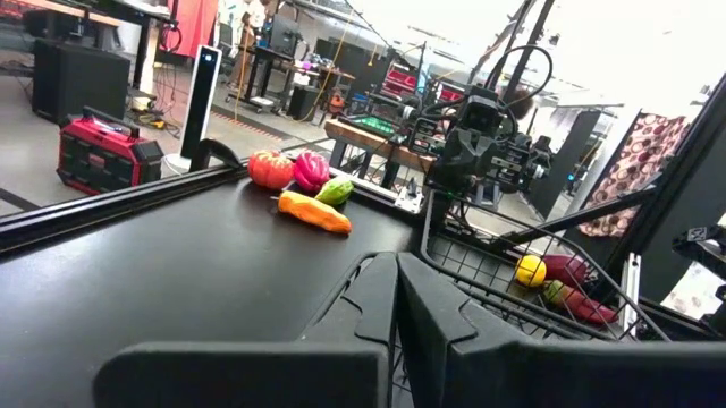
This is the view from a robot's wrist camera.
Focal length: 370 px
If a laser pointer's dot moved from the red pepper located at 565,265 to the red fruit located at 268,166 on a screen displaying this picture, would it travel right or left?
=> Left
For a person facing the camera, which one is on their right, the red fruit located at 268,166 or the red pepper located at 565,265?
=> The red fruit
